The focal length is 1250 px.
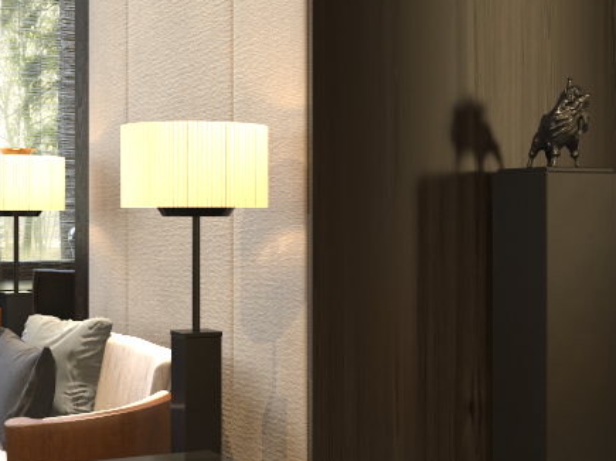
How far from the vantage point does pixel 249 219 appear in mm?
3627

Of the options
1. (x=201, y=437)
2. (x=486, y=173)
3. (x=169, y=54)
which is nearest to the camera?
(x=201, y=437)

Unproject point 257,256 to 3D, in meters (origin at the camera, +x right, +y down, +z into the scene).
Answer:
(-0.15, 0.07, 3.58)

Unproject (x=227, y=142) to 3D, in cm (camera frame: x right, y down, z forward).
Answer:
(-20, -22, 305)

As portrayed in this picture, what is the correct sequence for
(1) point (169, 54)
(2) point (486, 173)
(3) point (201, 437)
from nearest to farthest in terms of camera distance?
(3) point (201, 437), (2) point (486, 173), (1) point (169, 54)

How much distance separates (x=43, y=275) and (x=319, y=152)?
11.0 ft

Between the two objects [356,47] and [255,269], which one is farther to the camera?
[255,269]

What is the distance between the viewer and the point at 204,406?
3.18 metres

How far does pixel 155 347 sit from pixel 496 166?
1.20 metres

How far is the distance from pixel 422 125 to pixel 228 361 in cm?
96

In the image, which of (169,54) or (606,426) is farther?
(169,54)

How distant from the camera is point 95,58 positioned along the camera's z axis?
4.93 m

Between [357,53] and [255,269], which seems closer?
[357,53]

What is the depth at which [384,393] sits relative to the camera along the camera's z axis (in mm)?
3325

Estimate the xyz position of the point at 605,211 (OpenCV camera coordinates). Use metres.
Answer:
(0.78, -0.05, 3.29)

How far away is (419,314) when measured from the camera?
3374mm

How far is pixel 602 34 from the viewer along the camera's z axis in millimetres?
3649

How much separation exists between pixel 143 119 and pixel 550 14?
1.56 m

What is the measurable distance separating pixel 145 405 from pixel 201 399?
305 mm

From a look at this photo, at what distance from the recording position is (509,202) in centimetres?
335

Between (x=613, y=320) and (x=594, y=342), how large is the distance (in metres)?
0.09

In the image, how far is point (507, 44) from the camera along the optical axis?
3.50 meters

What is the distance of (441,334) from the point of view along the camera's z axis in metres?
3.41
